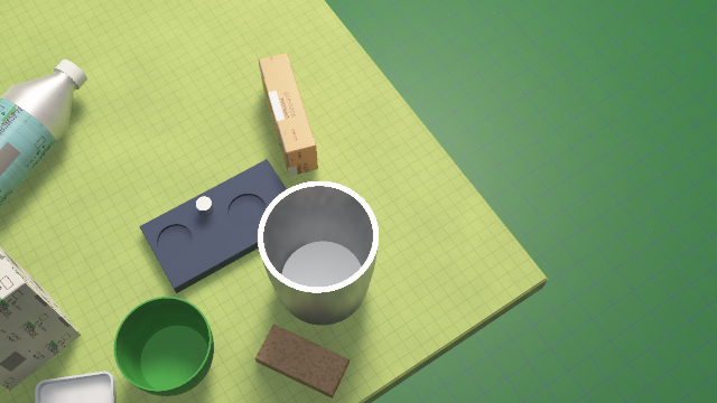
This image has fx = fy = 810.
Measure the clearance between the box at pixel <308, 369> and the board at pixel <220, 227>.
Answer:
About 7.7 cm.
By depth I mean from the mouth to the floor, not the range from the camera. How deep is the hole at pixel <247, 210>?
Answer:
About 0.4 cm.
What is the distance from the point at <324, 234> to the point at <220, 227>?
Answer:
About 9.9 cm.
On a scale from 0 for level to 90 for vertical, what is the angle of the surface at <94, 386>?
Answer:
About 0°.
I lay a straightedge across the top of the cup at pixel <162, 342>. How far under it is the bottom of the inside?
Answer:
About 5.2 cm.
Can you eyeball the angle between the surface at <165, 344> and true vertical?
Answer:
About 90°.
